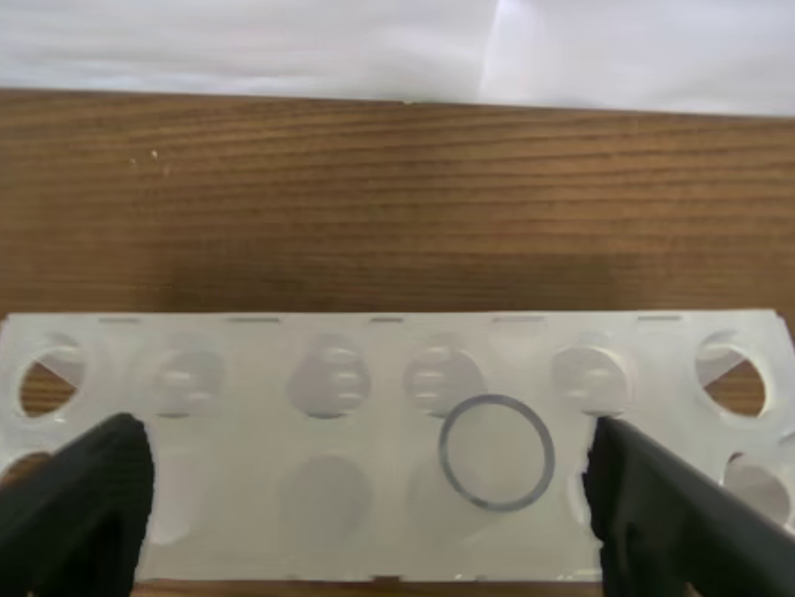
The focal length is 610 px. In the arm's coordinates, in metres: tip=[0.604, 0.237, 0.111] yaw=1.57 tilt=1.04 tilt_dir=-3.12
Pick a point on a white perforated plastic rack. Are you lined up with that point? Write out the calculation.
White perforated plastic rack: pixel (290, 403)
Where the gripper would land if it went straight down: (371, 491)
Error right in the image ≈ -0.018 m
Error up in the image ≈ 0.017 m
Image right, in the arm's axes = (cos(yaw), sin(yaw)) = (cos(1.57), sin(1.57)) = (0.001, 1.000)
Image up, in the arm's axes = (-sin(yaw), cos(yaw)) = (-1.000, 0.001)
Move = error right × image right + error up × image up = -0.018 × (0.001, 1.000) + 0.017 × (-1.000, 0.001) = (-0.017, -0.018) m
Target = tip + move = (0.604, 0.237) + (-0.017, -0.018) = (0.587, 0.219) m
Distance to move = √((-0.017)² + (-0.018)²) = 0.025 m
Lined up (within 0.02 m)? 0.025 ≥ 0.02, so no
